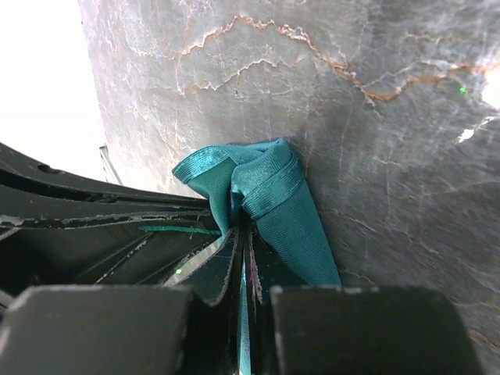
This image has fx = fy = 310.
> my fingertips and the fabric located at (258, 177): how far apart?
0.05 m.
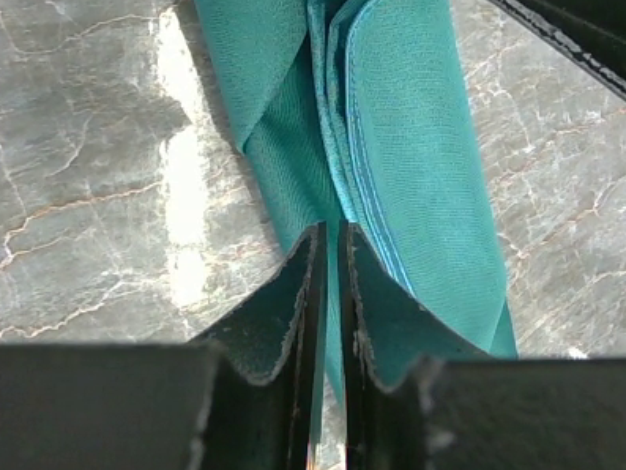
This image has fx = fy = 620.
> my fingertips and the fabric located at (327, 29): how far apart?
0.07 m.
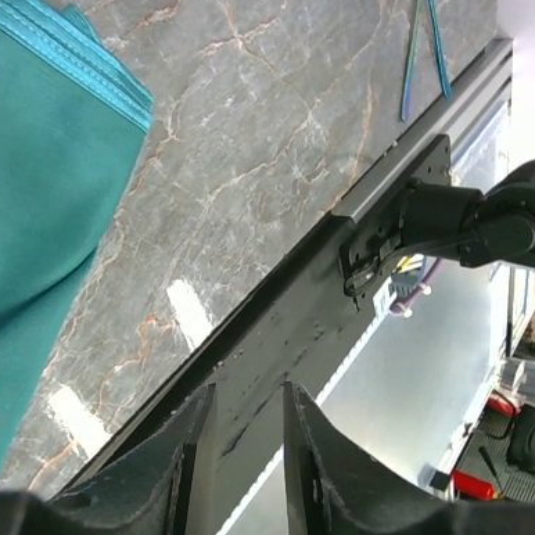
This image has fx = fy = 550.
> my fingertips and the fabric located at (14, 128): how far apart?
0.13 m.
